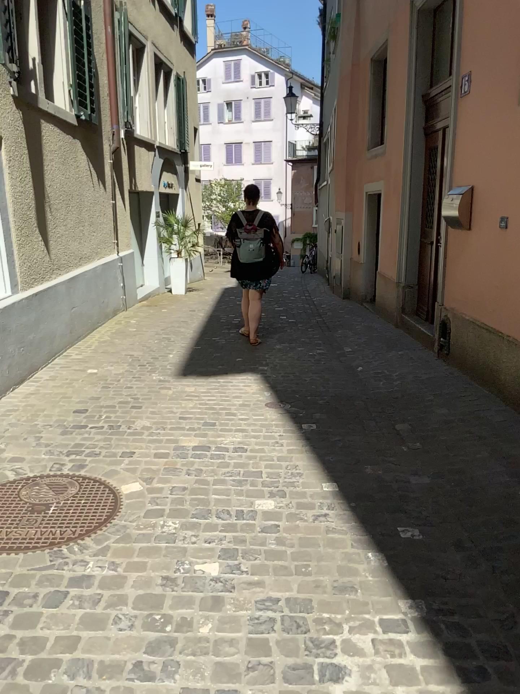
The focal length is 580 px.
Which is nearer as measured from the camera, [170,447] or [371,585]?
[371,585]

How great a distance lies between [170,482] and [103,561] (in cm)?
70

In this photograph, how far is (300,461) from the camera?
10.3 feet

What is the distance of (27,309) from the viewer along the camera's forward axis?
4.38 m

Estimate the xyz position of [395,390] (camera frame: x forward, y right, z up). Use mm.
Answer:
(4387, 1021, -345)

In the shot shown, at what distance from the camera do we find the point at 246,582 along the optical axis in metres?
2.07

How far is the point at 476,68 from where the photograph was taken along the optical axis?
4.31 metres

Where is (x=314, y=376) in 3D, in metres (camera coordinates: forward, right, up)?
(4.82, 0.44, -0.27)

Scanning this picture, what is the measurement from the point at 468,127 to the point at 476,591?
142 inches

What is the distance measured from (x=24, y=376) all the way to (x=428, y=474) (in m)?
3.01

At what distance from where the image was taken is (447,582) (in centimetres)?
210

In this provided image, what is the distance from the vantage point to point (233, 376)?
4727mm

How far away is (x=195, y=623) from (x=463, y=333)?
3437mm

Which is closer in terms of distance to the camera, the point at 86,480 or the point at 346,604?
the point at 346,604

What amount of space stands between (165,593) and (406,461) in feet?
5.30

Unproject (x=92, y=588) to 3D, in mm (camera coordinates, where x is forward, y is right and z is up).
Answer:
(2012, -589, -847)

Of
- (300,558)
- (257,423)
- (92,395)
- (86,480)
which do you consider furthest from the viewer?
(92,395)

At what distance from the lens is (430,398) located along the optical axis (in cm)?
414

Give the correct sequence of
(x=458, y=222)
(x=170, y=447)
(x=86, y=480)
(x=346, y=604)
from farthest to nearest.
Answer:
(x=458, y=222)
(x=170, y=447)
(x=86, y=480)
(x=346, y=604)

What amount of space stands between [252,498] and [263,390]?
1748mm

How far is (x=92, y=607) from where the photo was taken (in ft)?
6.30

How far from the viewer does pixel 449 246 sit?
4859mm

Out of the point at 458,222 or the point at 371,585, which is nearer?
the point at 371,585
